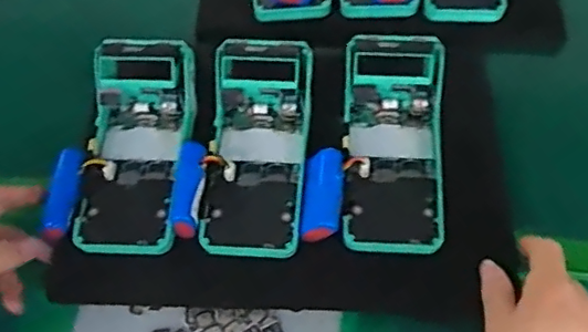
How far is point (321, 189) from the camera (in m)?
0.462
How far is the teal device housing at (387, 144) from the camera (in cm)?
49.4
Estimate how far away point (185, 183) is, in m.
0.464
